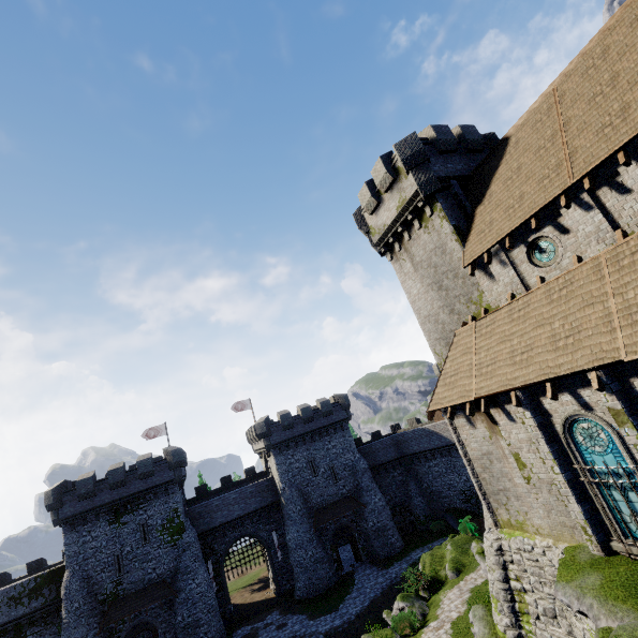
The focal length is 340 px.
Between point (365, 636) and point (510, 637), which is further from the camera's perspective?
point (365, 636)

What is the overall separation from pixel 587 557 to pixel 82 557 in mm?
37765

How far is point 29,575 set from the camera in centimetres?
3386

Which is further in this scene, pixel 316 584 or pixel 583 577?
pixel 316 584

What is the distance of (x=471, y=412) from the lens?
1514 centimetres

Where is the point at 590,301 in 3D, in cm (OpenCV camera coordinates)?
(866, -57, 1115)

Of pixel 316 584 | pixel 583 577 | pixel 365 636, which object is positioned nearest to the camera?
pixel 583 577

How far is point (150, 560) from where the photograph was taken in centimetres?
3197

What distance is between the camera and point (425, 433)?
4178 cm

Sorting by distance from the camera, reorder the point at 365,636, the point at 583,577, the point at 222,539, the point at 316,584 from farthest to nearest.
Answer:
the point at 222,539 > the point at 316,584 > the point at 365,636 > the point at 583,577

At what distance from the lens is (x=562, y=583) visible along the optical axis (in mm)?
11089

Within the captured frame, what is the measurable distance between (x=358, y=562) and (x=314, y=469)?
34.5ft

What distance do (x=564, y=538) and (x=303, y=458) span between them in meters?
29.4

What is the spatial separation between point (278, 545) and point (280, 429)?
11.9m

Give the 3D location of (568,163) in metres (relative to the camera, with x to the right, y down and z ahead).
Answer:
(9.32, -5.83, 12.87)

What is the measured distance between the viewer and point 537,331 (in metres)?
12.8

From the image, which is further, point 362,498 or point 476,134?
point 362,498

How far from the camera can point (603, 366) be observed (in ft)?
33.3

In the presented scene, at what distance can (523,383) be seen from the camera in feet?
41.5

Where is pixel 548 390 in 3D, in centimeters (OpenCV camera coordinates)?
(766, 238, 1172)

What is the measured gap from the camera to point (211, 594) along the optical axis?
1273 inches

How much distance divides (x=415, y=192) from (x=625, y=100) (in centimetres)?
936

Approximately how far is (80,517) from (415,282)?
3607 cm
